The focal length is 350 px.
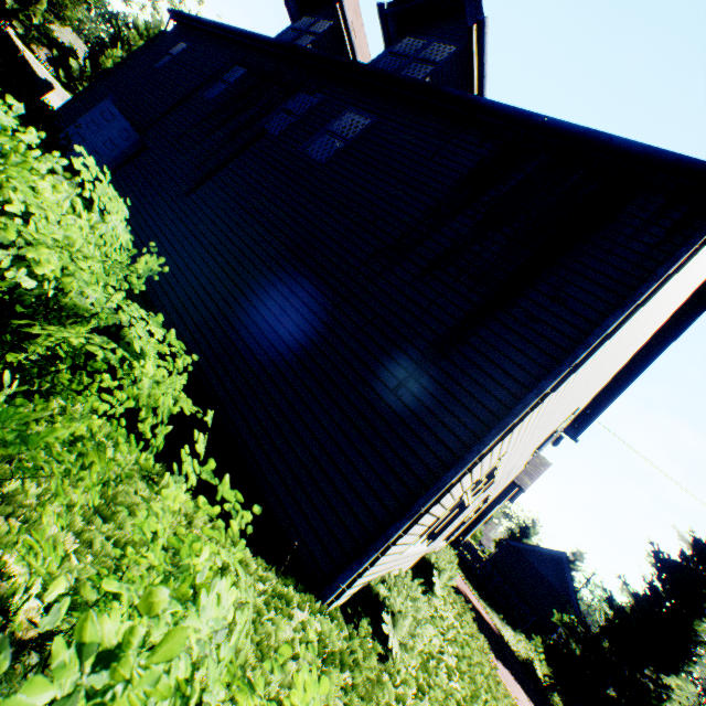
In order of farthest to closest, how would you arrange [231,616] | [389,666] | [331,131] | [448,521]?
[331,131] > [448,521] > [389,666] > [231,616]

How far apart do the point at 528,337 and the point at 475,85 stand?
740 cm

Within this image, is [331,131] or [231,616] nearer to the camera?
[231,616]

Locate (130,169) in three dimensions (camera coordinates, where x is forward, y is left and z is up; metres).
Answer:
(10.04, 6.32, 5.22)

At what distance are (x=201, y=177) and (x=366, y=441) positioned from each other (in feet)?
25.9

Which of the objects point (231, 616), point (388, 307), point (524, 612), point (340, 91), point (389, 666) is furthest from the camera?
point (524, 612)

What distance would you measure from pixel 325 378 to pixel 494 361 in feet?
7.47

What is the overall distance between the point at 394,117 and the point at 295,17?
8425 millimetres

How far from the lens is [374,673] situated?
333cm

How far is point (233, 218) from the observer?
24.6ft

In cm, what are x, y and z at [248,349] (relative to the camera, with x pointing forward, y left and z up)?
(575, 170, 6)

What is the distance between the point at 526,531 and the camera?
48500 millimetres

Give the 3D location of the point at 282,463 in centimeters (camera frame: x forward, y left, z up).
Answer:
(468, 93, -147)

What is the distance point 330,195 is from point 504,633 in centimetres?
2567

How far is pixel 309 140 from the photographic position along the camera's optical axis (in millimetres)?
7863

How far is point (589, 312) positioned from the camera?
4363 mm

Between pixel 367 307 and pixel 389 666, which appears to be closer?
pixel 389 666

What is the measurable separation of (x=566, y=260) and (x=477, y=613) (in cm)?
1776

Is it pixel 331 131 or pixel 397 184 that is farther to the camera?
pixel 331 131

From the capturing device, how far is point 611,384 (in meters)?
11.6

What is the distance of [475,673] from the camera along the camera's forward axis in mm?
6531

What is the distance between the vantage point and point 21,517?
180 cm

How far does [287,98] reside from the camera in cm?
913
